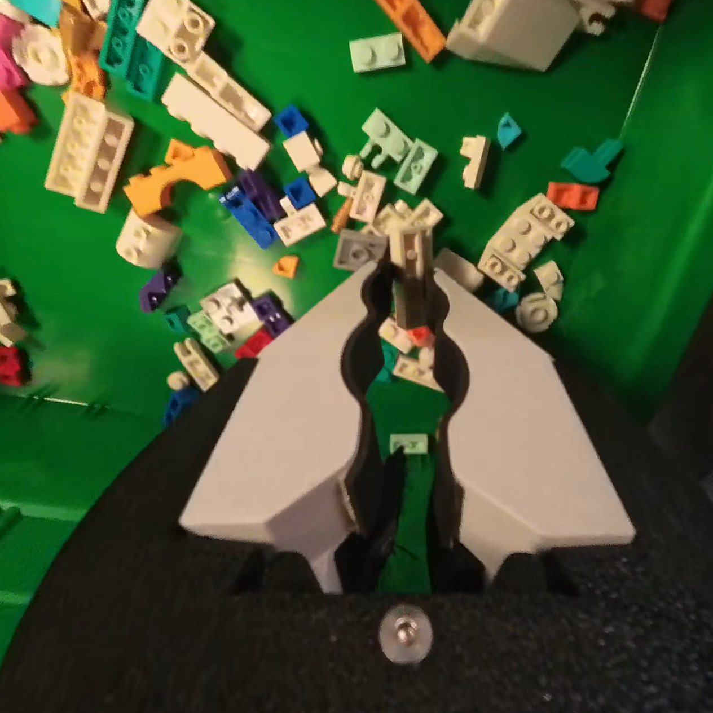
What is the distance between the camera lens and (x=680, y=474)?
0.069 m

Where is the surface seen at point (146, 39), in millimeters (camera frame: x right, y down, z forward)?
(-60, -93, 131)

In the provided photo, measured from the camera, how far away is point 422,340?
173 mm

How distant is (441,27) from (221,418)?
0.130m

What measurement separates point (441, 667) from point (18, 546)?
0.497 ft

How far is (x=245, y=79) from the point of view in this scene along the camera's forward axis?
0.140 metres

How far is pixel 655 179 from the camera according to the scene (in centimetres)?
12.1

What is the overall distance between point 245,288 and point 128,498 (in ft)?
0.363

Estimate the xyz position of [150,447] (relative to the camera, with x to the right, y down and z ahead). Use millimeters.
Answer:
(-33, 14, 81)

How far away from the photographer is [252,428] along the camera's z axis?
0.271ft

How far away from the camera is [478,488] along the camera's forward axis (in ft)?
0.228

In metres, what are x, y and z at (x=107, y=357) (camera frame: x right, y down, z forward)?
(-0.096, -0.001, 0.191)

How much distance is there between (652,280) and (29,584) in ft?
0.642

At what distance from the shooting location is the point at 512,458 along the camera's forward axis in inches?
2.89

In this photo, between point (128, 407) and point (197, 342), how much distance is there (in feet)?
0.148

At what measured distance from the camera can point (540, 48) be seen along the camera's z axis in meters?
0.124

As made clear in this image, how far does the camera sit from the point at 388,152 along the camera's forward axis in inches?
5.65
